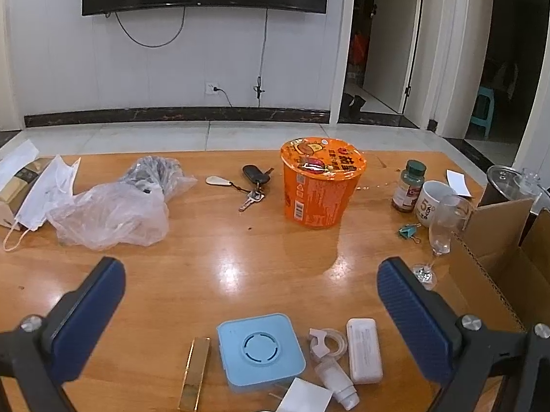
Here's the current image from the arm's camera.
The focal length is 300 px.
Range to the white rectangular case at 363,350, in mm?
Estimated at 269 mm.

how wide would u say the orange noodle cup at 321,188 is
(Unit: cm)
Best guess: 11.7 cm.

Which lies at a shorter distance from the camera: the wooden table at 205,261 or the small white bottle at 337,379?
The small white bottle, I think.

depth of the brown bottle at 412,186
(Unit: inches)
Estimated at 19.1 in.

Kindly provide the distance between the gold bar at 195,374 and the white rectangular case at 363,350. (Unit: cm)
roughly 18.0 cm

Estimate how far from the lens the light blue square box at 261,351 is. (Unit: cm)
The camera is 26.1 cm from the light blue square box at 261,351.

